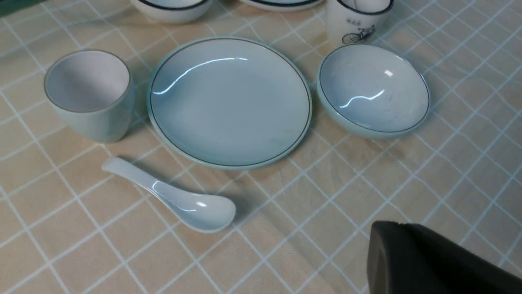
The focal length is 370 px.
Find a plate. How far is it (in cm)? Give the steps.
Position in the image: (229, 98)
Edge pixels: (149, 90), (310, 116)
Span in the image = √((310 - 149)² + (116 - 90)²) = 163 px
Physical span ≈ 17.8 cm
Distance = focal length · physical span / span in the image = 370 · 17.8 / 163 = 40.4 cm
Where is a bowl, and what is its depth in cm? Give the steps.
Position in the image: (372, 87)
Edge pixels: (317, 73), (427, 110)
Span in the image = √((427 - 317)² + (110 - 73)²) = 116 px
Physical span ≈ 14.4 cm
Distance = focal length · physical span / span in the image = 370 · 14.4 / 116 = 45.9 cm
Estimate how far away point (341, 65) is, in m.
0.444
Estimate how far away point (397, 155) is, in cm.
42.0
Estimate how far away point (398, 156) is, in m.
0.420
